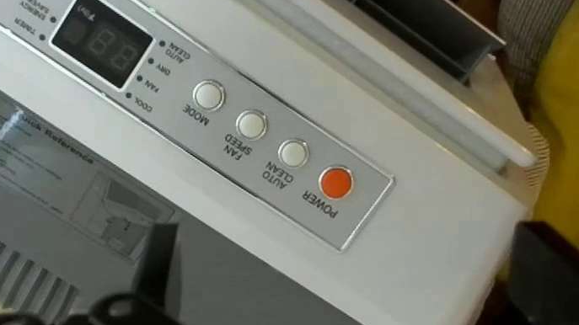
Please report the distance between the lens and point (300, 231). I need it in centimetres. ~31.8 cm.
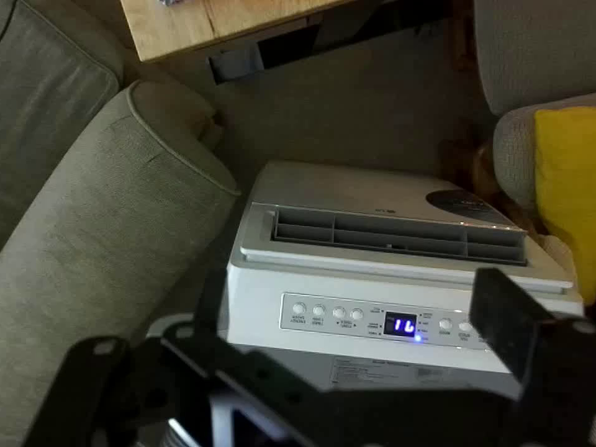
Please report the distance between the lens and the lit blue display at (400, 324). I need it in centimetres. ~58.9 cm.
